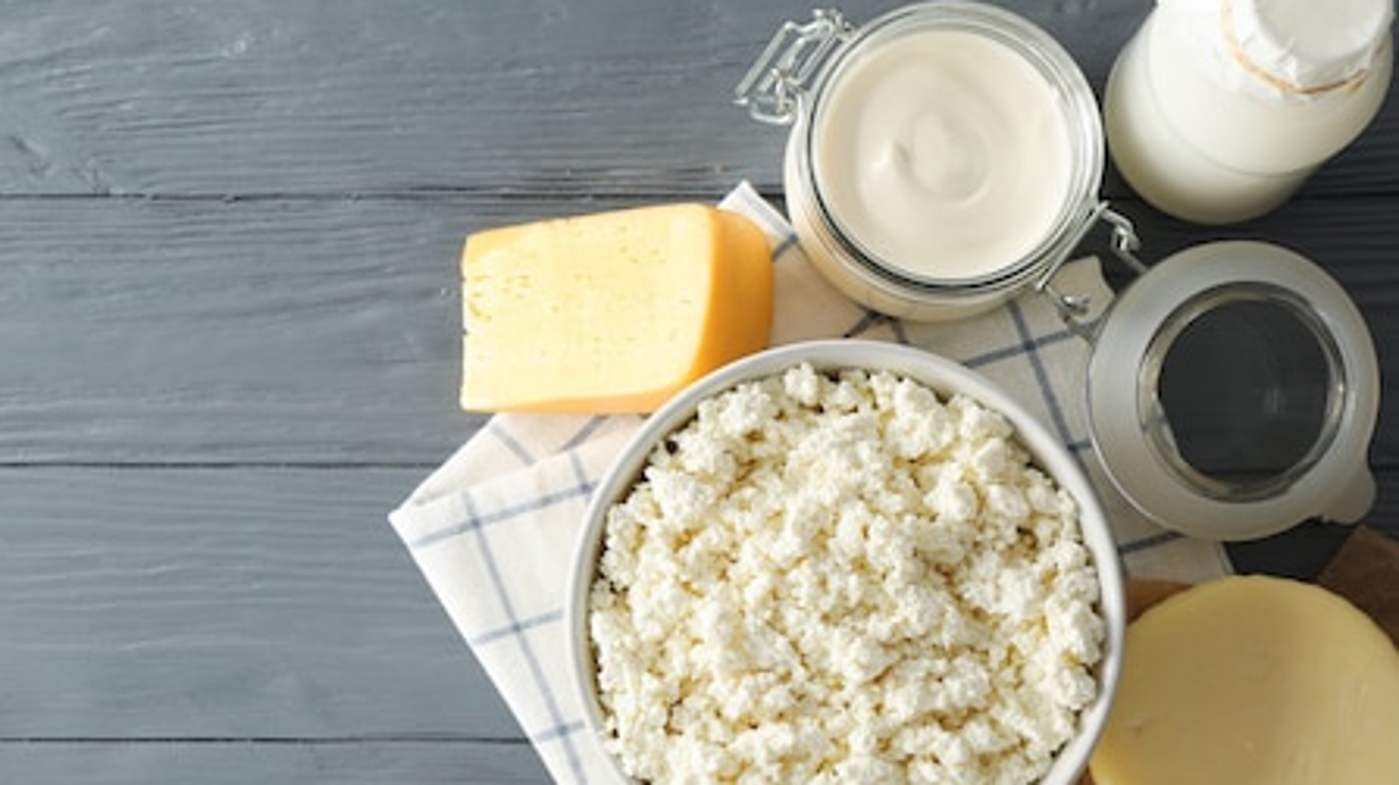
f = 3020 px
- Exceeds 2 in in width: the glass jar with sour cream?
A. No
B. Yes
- B
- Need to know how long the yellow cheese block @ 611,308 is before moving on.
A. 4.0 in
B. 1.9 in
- A
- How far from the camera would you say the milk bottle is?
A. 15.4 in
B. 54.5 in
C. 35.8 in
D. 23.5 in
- C
